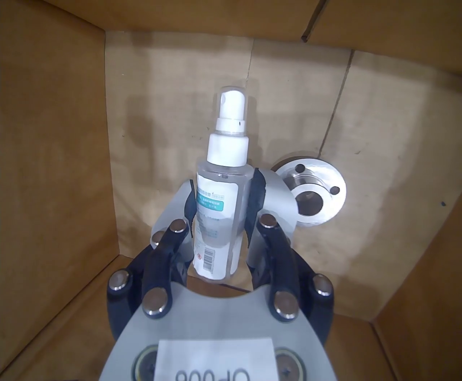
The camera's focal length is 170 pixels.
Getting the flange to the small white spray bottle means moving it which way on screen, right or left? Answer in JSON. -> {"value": "left"}
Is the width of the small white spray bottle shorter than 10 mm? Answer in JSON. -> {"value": false}
